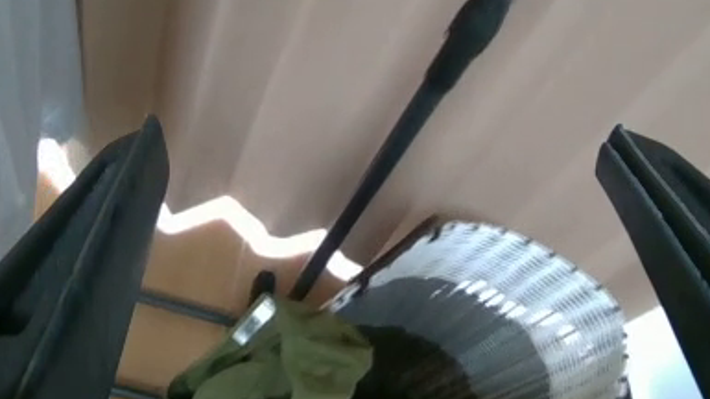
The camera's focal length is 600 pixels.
What's the camera depth reading for pixel (284,63)?

760mm

which of pixel (275,392) and pixel (185,102) does the camera see from farther away

pixel (185,102)

Say the depth of pixel (436,266).

839mm

Is pixel (176,108) at less than 410mm from the camera? Return a boolean.

false

What's the distance from my viewpoint to pixel (511,117)?

842mm

